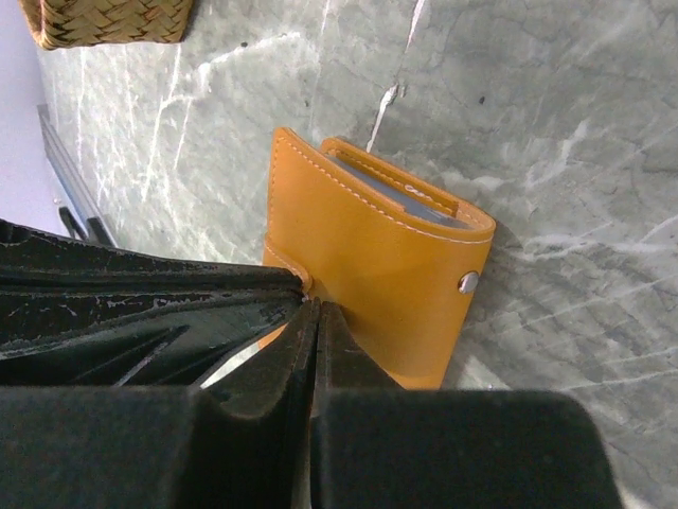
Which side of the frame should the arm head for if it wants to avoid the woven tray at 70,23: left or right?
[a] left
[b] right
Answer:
b
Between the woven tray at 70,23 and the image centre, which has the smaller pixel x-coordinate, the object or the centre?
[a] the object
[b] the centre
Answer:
a
